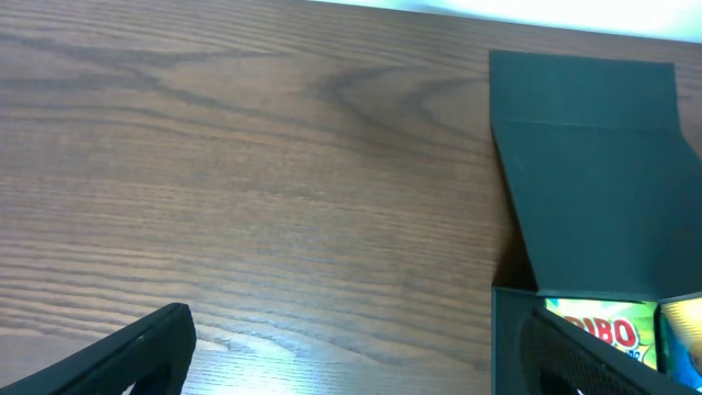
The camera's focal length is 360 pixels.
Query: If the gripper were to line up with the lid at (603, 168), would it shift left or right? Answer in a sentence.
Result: To reach the lid at (603, 168), the hand has to go right.
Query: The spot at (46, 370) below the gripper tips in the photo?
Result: Yes.
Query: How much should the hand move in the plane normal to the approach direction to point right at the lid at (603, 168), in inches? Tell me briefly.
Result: Move the gripper 9.2in right and 1.9in down.
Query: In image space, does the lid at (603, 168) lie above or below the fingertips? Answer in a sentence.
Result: In the picture, the lid at (603, 168) is above the fingertips.
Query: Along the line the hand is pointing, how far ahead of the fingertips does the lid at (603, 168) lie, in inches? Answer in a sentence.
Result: In the gripper's forward direction, the gap from the tips to the lid at (603, 168) measures 9.4in.
